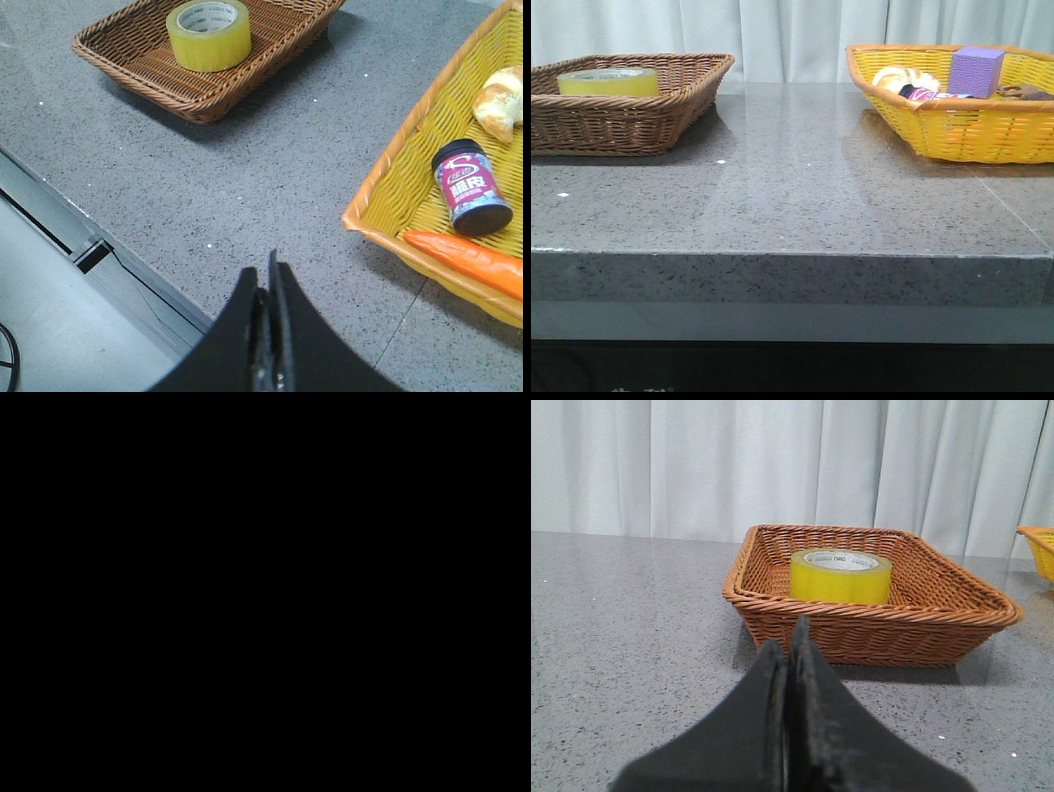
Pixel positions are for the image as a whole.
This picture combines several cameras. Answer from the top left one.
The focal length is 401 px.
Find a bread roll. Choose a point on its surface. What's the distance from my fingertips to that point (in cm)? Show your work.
Where the fingertips would meet: at (269, 296), depth: about 11.7 cm
Bread roll: at (502, 98), depth: about 41.4 cm
Forward = object depth - fingertip depth = 41.4 - 11.7 = 29.7 cm
Right of the fingertips: about 24.6 cm
Down from the fingertips: about -12.2 cm
Distance = sqrt(forward^2 + right^2 + down^2) = sqrt(29.7^2 + 24.6^2 + (-12.2)^2) = 40.4 cm
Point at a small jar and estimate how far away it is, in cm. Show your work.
Pixel: (470, 188)
Edges: (448, 143), (489, 234)
Size in the image = sqrt((489 - 448)^2 + (234 - 143)^2) = 100 px
True size: about 8.8 cm
Depth = focal length * true size / size in the image = 401 * 8.8 / 100 = 35.3 cm
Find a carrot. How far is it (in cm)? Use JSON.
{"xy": [470, 262], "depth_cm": 31.8}
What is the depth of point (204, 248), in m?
0.39
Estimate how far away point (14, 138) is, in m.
0.51
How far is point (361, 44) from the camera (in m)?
0.59
